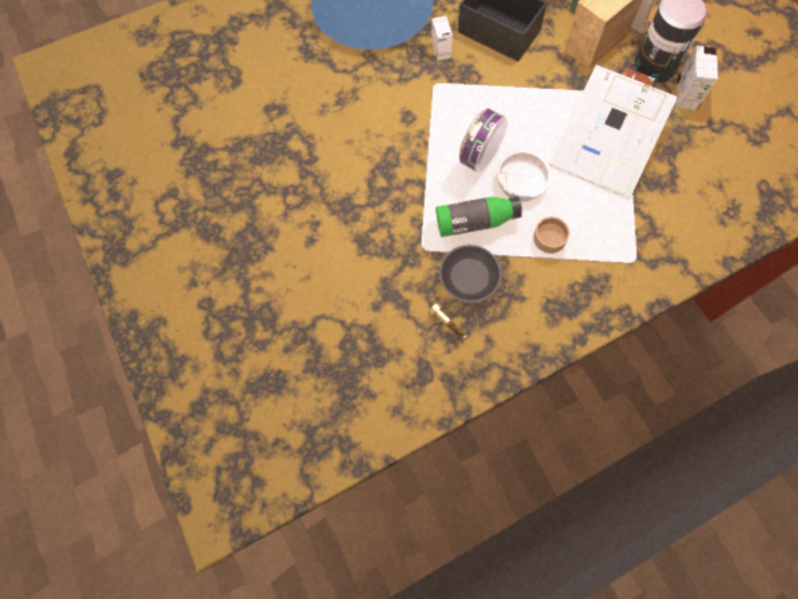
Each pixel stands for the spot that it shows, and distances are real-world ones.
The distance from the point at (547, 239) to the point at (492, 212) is 9.0cm.
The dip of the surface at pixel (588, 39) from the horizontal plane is 90°.
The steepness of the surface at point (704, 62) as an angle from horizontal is 1°.
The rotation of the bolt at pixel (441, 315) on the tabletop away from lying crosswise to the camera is 46°.
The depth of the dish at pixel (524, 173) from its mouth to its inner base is 1.5cm.
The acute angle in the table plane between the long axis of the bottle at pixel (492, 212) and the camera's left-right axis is 10°.
